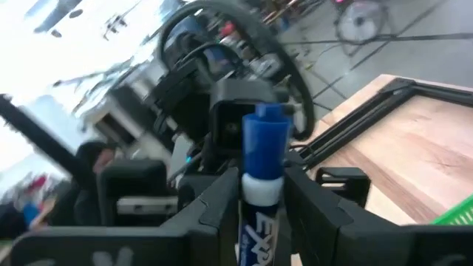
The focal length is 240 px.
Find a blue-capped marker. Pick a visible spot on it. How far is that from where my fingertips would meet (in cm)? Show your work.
Where the fingertips would meet: at (260, 175), depth ≈ 10.9 cm
Blue-capped marker: at (267, 124), depth ≈ 8.4 cm
Ahead = object depth − fingertip depth = 8.4 − 10.9 = -2.5 cm
Right of the fingertips ≈ 0.0 cm
Down from the fingertips ≈ -2.2 cm
Total distance = √(ahead² + right² + down²) = √((-2.5)² + 0.0² + (-2.2)²) = 3.3 cm
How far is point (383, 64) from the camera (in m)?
2.529
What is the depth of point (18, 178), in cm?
370.4
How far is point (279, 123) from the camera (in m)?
0.085
